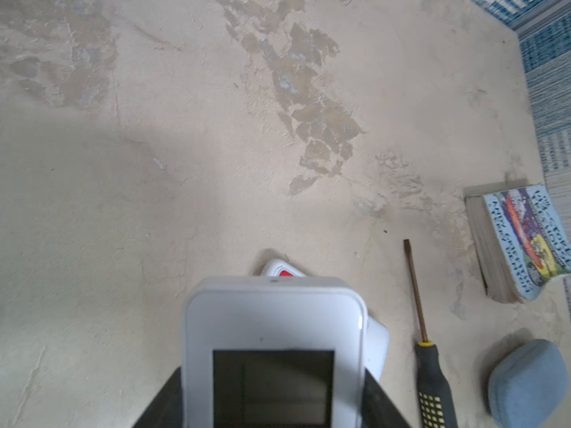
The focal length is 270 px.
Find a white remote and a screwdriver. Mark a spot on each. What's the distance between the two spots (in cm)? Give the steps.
White remote: at (271, 324), depth ≈ 7.8 cm
Screwdriver: at (434, 396), depth ≈ 25.6 cm
Difference in the image plane ≈ 19.7 cm
Depth difference = 25.6 - 7.8 = 17.8 cm
Distance = √(difference in the image plane² + depth difference²) = √(19.7² + 17.8²) = 26.6 cm
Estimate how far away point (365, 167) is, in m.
0.285
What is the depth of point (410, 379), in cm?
27.1
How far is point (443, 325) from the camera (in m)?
0.306
